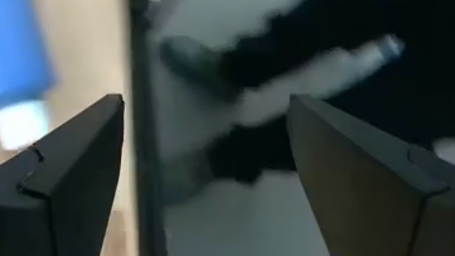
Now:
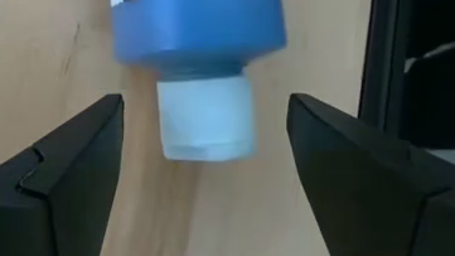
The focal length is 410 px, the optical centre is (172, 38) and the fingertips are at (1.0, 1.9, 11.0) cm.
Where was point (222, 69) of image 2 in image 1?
[26, 98]
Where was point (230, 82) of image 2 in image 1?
[33, 104]
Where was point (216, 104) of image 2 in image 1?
[27, 116]
